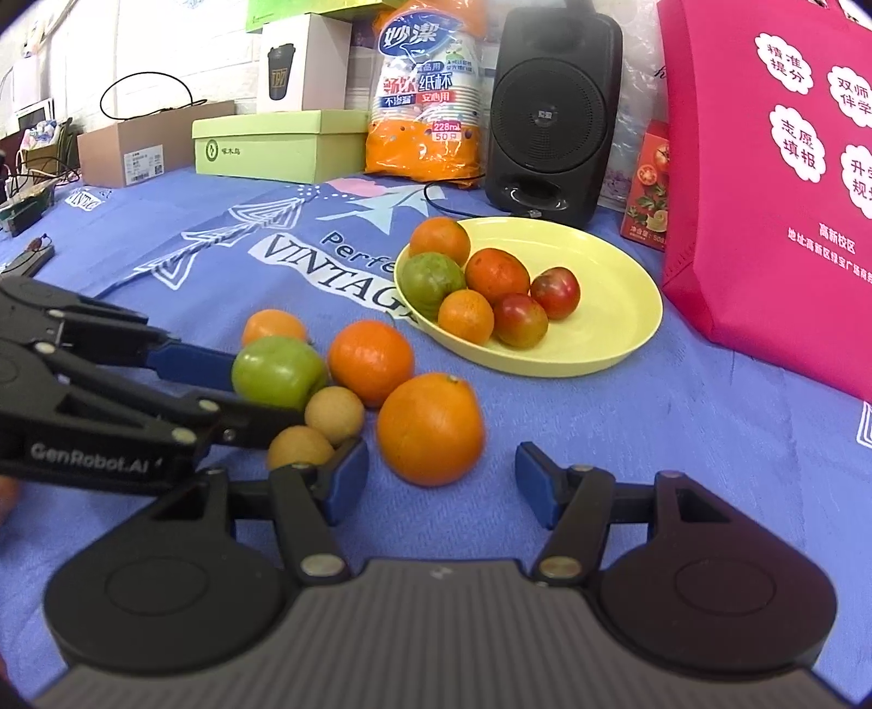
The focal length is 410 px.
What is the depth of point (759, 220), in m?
0.21
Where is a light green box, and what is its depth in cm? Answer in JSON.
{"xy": [292, 146], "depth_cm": 42.7}
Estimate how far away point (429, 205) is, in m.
0.39
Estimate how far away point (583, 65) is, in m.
0.29
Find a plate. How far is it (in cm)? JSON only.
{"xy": [619, 313], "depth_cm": 26.1}
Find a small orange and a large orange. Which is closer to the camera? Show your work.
Small orange: at (464, 313), depth: about 21.5 cm
Large orange: at (428, 427), depth: about 14.1 cm
Compare the depths: 14.1 < 21.5
Answer: large orange
